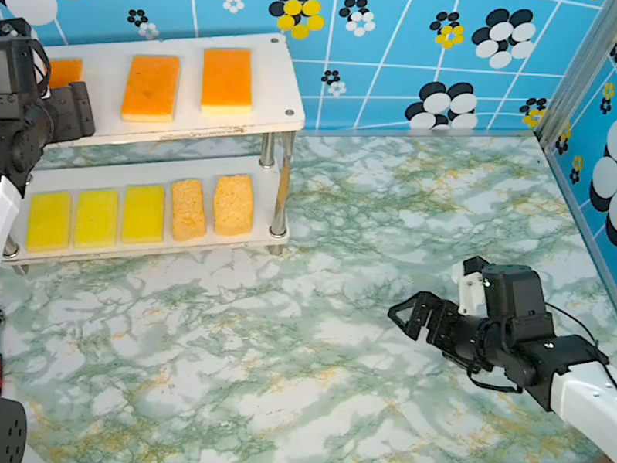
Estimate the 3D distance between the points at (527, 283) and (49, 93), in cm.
60.6
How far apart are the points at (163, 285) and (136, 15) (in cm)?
49.9
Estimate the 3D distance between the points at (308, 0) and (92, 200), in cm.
53.4
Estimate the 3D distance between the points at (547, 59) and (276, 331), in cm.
75.4
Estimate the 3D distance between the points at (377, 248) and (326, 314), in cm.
17.0
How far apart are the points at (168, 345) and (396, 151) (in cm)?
61.9
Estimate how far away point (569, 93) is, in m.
1.148
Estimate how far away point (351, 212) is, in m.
1.102
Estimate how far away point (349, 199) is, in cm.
112.0
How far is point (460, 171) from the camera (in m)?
1.167
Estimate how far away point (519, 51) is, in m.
1.110
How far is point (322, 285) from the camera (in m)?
1.000
